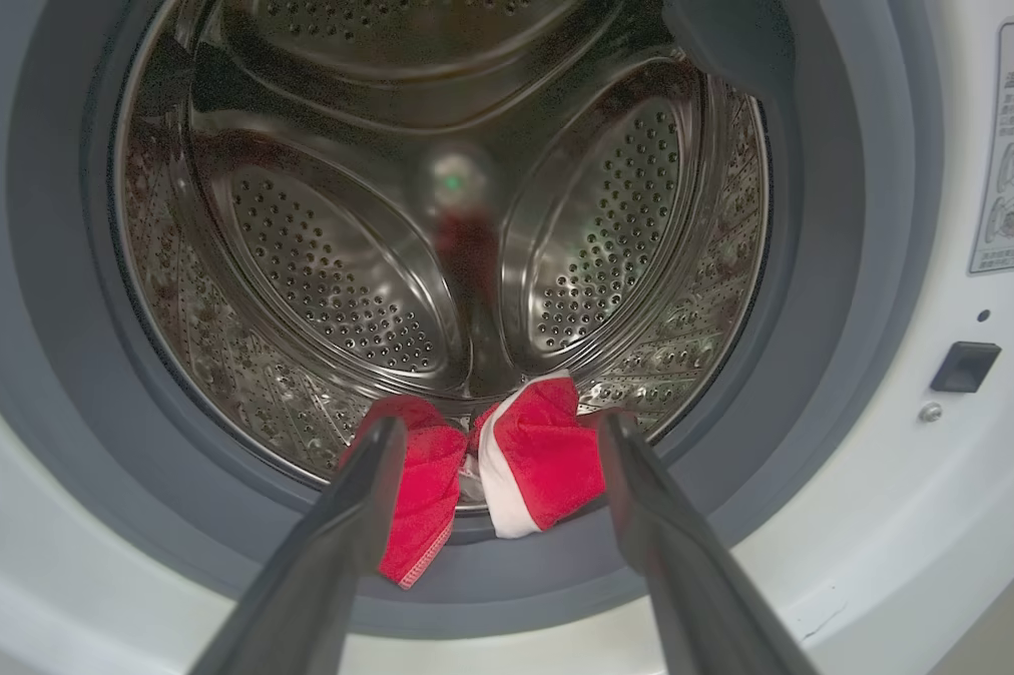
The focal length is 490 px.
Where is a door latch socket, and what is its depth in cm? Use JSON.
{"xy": [963, 366], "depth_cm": 18.8}
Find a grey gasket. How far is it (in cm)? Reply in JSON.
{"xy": [761, 501], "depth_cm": 21.5}
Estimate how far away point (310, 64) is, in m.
0.412
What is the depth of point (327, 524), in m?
0.075
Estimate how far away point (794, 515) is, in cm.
22.6
